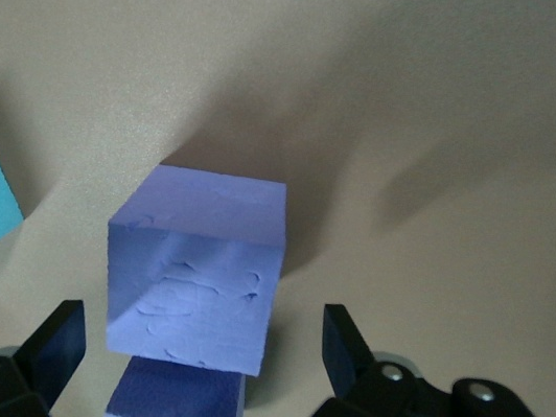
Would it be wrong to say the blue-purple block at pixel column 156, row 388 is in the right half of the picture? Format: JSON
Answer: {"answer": "yes"}
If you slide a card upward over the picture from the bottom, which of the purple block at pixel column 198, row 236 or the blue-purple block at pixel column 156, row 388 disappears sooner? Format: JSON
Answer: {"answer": "the blue-purple block"}
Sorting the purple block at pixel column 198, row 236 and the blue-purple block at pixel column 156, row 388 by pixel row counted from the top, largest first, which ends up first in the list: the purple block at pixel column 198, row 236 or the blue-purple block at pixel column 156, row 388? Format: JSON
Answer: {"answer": "the blue-purple block"}
